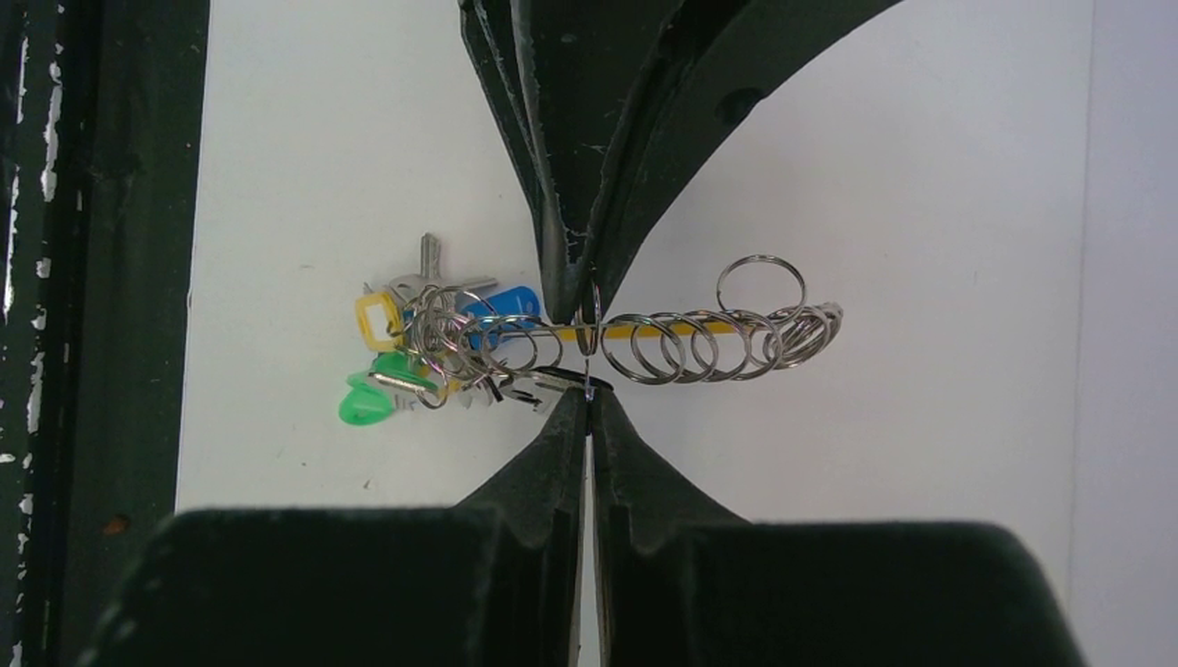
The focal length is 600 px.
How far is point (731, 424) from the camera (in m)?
0.355
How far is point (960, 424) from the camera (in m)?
0.467
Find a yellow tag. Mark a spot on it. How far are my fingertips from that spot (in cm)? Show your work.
Where the fingertips would meet: pixel (586, 402), depth: about 14.9 cm
Yellow tag: pixel (378, 313), depth: about 24.7 cm
Ahead = object depth - fingertip depth = 24.7 - 14.9 = 9.8 cm
Right of the fingertips: about -8.7 cm
Down from the fingertips: about -2.6 cm
Distance = sqrt(ahead^2 + right^2 + down^2) = sqrt(9.8^2 + (-8.7)^2 + (-2.6)^2) = 13.4 cm
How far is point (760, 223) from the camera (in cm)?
36.4
